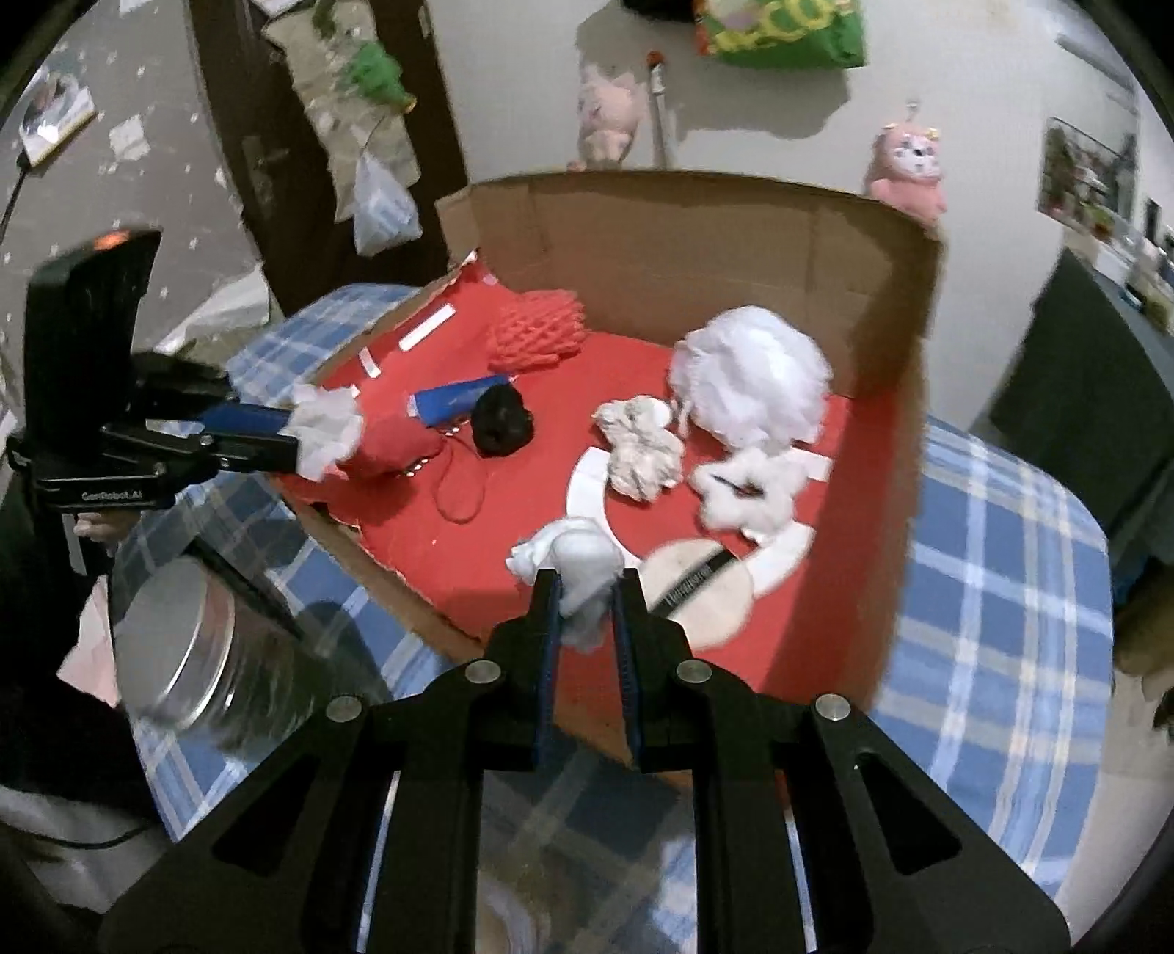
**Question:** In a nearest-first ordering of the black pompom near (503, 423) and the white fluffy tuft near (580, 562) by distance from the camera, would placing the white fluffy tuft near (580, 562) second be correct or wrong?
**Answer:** wrong

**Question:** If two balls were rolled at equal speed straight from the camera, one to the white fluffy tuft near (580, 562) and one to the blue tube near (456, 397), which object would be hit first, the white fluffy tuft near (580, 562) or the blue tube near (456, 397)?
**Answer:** the white fluffy tuft

